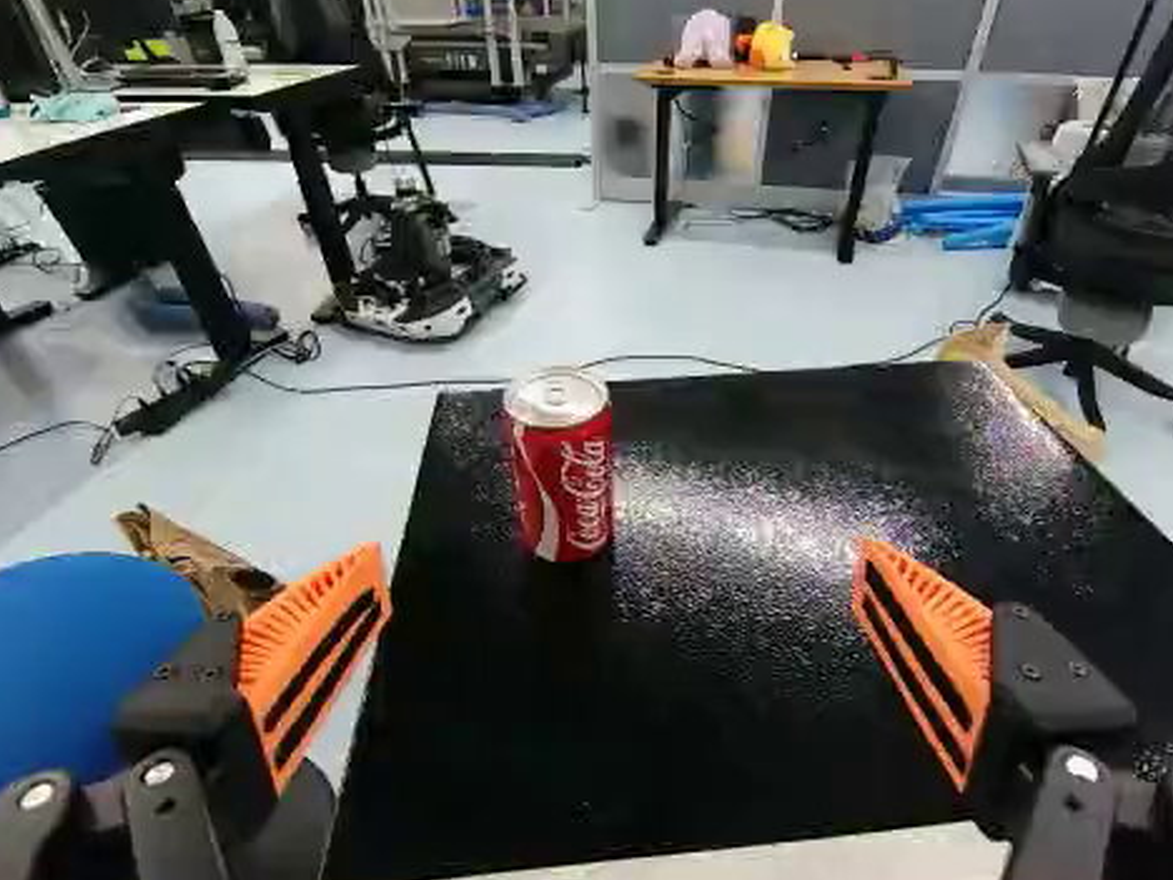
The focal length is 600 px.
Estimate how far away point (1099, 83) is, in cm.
202.8
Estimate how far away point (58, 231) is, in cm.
314.0
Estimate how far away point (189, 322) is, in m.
2.31
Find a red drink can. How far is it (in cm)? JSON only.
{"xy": [557, 470], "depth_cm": 31.4}
